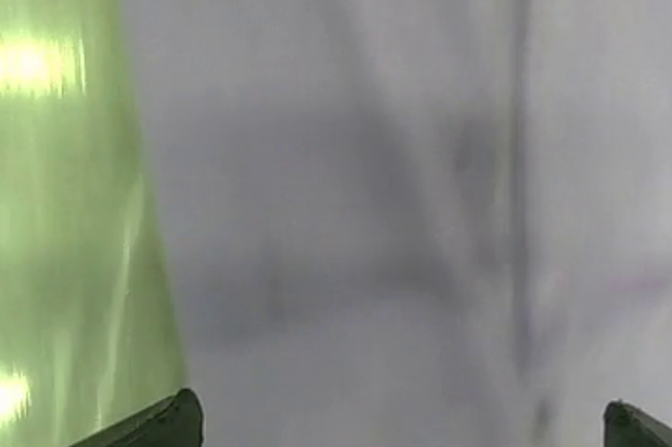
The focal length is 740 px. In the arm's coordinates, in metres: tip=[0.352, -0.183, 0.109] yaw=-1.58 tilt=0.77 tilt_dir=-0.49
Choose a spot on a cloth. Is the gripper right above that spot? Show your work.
Cloth: at (444, 103)
Going straight down, the gripper lands at: (294, 327)
Offset right in the picture ≈ 0.051 m
Offset up in the picture ≈ 0.068 m
Picture right, in the arm's axes = (cos(yaw), sin(yaw)) = (cos(-1.58), sin(-1.58)) = (-0.009, -1.000)
Picture up, in the arm's axes = (-sin(yaw), cos(yaw)) = (1.000, -0.009)
Move = offset right × picture right + offset up × picture up = 0.051 × (-0.009, -1.000) + 0.068 × (1.000, -0.009) = (0.068, -0.052) m
Target = tip + move = (0.352, -0.183) + (0.068, -0.052) = (0.420, -0.235) m
Length of the move = √(0.068² + (-0.052)²) = 0.086 m
Lined up (within 0.02 m)? 0.086 ≥ 0.02, so no
